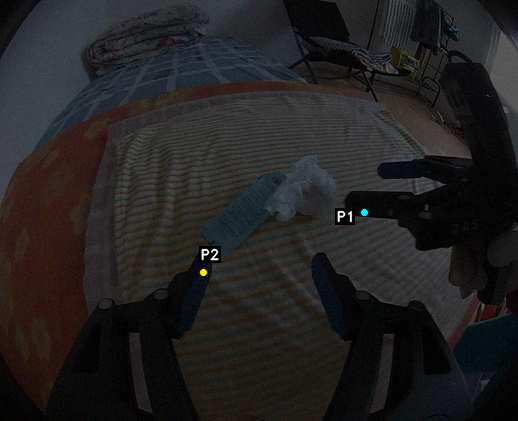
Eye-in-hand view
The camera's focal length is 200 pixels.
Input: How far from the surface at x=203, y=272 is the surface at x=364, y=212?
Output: About 0.112 metres
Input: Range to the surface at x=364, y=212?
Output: About 0.126 metres
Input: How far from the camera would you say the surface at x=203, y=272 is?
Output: About 0.101 metres
